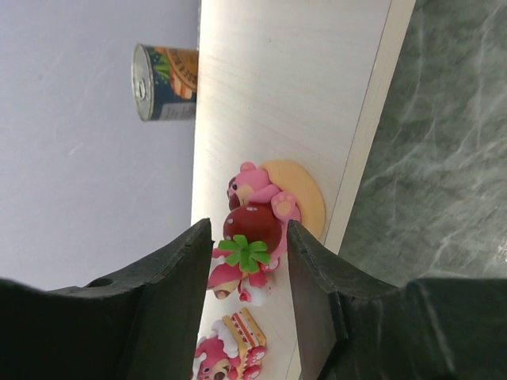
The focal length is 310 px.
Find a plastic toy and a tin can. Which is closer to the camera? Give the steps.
Plastic toy: pixel (231, 354), depth ≈ 24.6 cm
Tin can: pixel (164, 71), depth ≈ 28.8 cm
Comparison: 24.6 < 28.8
Closer: plastic toy
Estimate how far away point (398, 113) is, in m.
0.200
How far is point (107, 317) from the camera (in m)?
0.050
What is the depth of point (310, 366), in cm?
8.3
